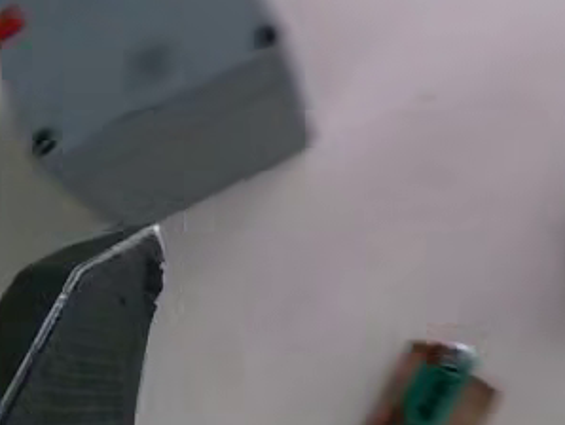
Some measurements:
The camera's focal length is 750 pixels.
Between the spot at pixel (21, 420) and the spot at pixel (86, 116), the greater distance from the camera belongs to the spot at pixel (86, 116).
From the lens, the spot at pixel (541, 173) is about 0.226 metres away.
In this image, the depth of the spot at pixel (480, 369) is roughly 0.205 metres.
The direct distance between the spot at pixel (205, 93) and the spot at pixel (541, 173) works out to 0.107 metres.
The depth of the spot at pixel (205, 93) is 0.201 metres.
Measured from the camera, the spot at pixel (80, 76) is 0.208 metres away.
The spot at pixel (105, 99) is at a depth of 0.203 metres.
